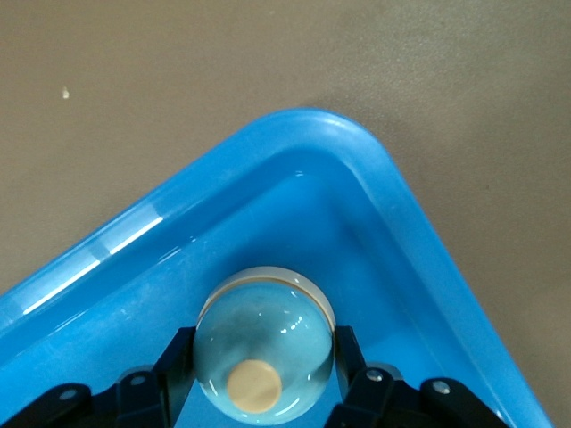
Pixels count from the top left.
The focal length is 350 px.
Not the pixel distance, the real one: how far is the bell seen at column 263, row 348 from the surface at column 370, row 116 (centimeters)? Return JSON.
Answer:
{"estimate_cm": 10.4}
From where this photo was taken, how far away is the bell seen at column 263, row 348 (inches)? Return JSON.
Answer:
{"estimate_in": 4.9}
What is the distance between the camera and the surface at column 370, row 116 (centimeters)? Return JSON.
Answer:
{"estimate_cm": 14.9}
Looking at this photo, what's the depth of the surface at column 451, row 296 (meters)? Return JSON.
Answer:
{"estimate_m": 0.127}
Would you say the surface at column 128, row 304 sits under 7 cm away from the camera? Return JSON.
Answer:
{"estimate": false}
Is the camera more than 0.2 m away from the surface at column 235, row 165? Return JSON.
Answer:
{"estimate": false}
